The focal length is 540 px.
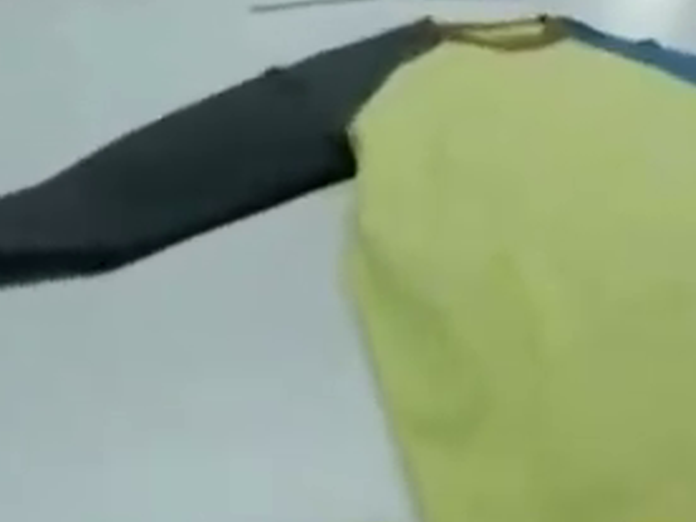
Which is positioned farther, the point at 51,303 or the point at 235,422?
the point at 51,303

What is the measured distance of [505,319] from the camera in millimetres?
205

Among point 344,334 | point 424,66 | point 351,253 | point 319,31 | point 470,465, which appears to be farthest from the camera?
point 319,31

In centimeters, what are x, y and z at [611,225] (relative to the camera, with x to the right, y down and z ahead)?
(13.0, -1.9, 24.3)

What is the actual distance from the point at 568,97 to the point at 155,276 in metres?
0.280

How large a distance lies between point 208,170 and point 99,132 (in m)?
0.114

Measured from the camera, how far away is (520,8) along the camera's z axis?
47.8 centimetres

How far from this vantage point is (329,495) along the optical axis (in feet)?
0.537

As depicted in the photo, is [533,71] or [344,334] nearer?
[344,334]

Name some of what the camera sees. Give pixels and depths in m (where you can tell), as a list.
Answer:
- garment (624, 283): 0.216 m
- mustard-toned collar (490, 29): 0.415 m
- desk (54, 447)
- dark grey sleeve (132, 195): 0.280 m

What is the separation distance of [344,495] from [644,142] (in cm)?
27.7

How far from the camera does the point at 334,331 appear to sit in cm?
21.1

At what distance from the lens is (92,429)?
0.608ft

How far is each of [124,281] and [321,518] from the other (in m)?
0.144

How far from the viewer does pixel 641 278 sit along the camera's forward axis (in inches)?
8.56

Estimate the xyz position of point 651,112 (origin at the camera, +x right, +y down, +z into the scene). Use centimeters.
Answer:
(20.5, -11.0, 32.1)

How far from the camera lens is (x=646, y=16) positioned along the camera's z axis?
0.496m

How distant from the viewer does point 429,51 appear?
0.384 m
